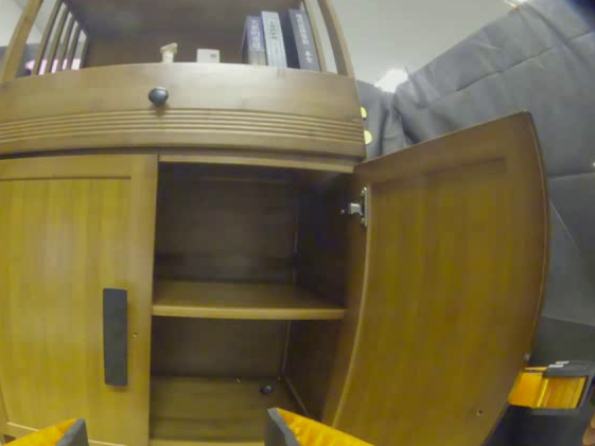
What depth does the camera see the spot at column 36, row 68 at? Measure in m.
0.485 meters.
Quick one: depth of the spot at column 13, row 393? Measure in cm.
33.8 centimeters.
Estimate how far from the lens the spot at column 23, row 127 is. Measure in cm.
36.7 centimeters.
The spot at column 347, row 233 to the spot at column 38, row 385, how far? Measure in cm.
57.4 centimeters.
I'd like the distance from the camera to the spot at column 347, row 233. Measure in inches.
21.3 inches.
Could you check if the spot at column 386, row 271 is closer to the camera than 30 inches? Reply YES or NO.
YES.
